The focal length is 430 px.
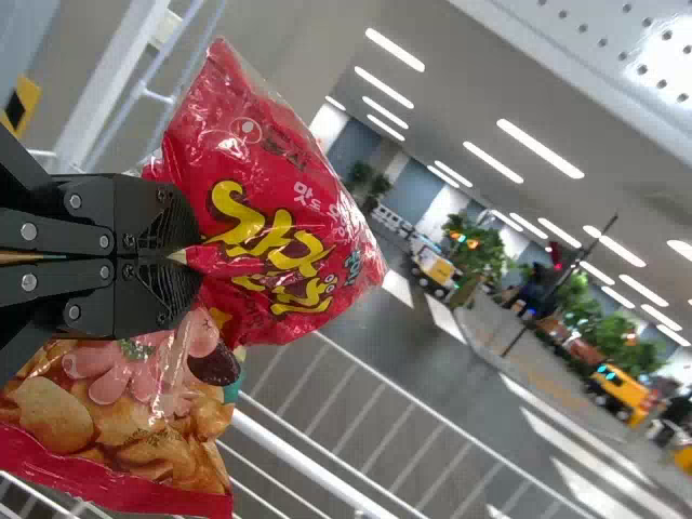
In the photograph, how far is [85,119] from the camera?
1.041 ft

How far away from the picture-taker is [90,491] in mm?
174

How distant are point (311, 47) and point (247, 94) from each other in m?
1.425

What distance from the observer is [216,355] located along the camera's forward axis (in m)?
0.213

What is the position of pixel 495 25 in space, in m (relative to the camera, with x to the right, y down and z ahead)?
(0.101, -0.154, 0.281)

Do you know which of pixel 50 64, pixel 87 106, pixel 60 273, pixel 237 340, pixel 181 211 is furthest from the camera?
pixel 50 64

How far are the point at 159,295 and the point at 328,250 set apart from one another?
0.085 metres

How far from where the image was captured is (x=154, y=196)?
146 millimetres

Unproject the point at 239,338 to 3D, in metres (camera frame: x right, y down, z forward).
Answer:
(-0.058, 0.046, 0.233)

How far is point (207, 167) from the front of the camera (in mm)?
194

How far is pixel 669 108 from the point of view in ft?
0.914

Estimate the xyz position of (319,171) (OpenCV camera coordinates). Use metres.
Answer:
(-0.013, -0.042, 0.215)

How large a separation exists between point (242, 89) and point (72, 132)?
0.640 feet

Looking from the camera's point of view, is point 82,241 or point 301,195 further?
point 301,195

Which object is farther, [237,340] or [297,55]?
[297,55]

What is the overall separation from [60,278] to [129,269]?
28 mm

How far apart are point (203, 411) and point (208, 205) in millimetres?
101

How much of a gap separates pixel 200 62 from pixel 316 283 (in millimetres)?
1245

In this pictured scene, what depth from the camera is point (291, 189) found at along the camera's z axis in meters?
0.201

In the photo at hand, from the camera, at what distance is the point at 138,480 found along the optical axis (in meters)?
0.183

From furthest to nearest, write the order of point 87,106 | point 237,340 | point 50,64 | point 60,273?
point 50,64, point 87,106, point 237,340, point 60,273

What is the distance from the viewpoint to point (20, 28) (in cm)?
131.2
